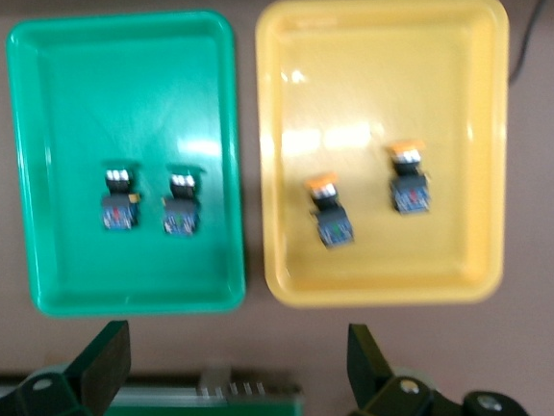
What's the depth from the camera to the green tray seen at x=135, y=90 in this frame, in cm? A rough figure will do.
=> Approximately 43 cm
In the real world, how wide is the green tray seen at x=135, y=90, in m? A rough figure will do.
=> Approximately 0.25 m
